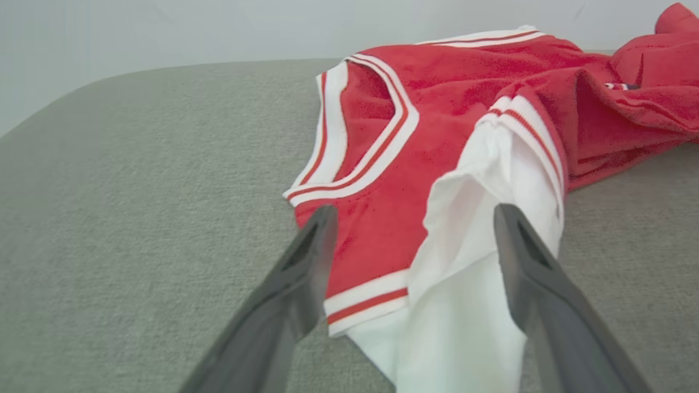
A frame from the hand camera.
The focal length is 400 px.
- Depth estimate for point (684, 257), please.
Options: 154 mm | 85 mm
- 154 mm
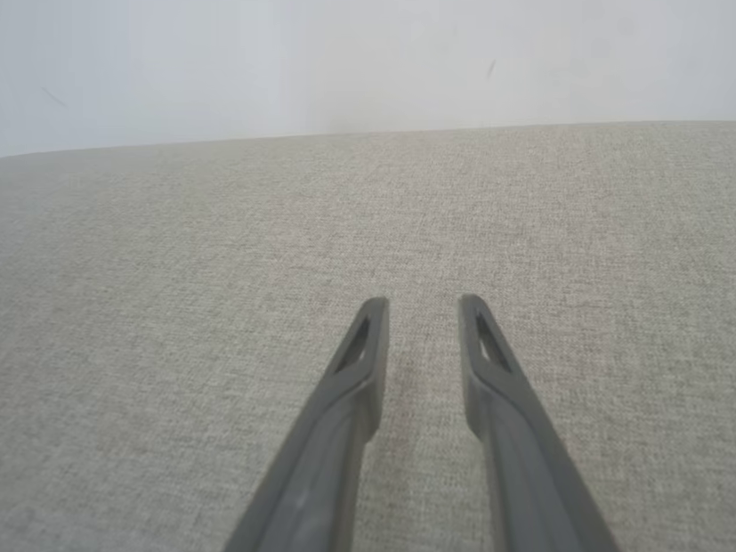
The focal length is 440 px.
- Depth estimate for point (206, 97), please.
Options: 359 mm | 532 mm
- 532 mm
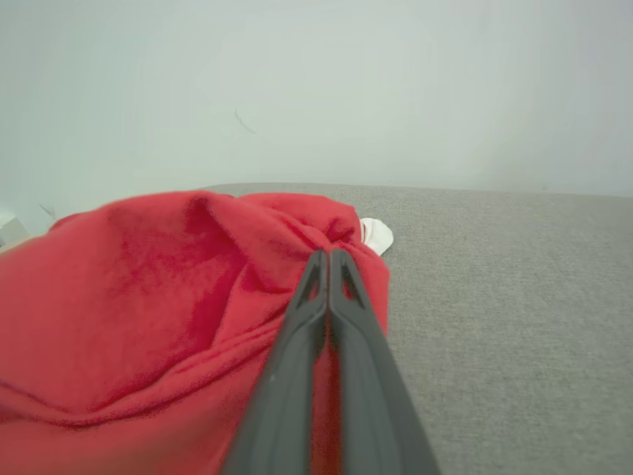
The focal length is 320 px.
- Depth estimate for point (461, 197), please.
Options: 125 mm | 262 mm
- 262 mm
